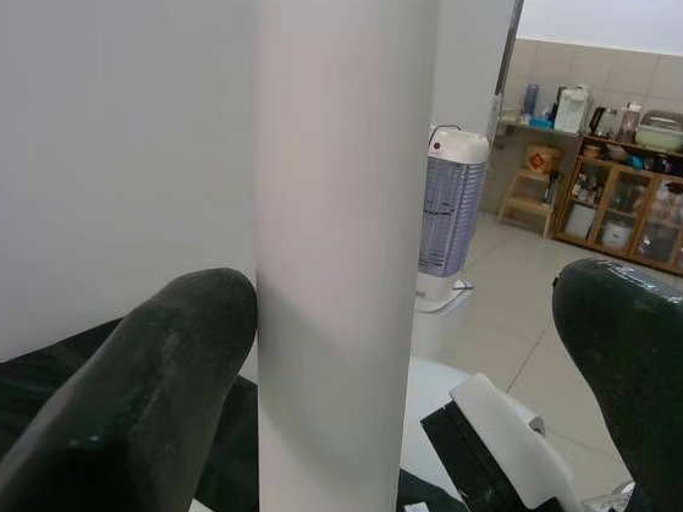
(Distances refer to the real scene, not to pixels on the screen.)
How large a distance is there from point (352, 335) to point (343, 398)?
0.01 meters

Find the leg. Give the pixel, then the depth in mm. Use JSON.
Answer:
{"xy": [341, 237], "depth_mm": 89}

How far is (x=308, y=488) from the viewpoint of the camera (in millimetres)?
104

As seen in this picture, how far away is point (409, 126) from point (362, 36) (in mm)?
17

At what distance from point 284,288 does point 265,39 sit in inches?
1.74

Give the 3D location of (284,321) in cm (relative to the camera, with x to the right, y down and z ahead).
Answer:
(-1.1, 1.2, 9.5)

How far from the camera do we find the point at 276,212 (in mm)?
91

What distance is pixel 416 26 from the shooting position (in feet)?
0.27

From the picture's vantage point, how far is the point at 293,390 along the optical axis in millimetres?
99

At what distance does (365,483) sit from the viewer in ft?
0.34

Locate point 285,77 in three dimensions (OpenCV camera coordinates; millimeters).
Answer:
(-9, -30, 85)

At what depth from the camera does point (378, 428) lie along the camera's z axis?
10.2 centimetres

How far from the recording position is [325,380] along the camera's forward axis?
9.6 cm

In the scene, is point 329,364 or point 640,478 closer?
point 640,478

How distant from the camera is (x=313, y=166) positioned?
86 millimetres

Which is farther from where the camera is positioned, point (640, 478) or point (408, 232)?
point (408, 232)

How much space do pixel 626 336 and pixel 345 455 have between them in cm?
5.7
